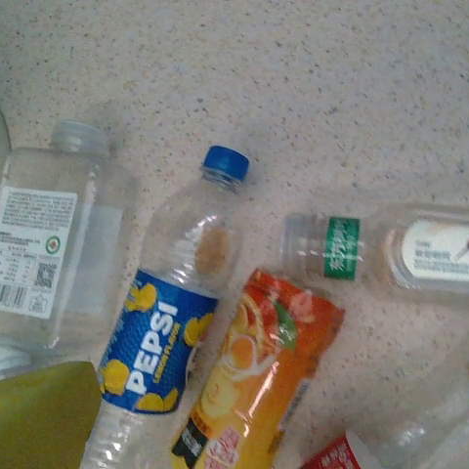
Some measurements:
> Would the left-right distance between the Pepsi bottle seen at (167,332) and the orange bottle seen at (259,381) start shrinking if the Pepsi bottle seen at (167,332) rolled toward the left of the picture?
no
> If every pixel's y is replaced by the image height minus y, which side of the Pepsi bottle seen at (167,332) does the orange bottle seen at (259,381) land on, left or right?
right
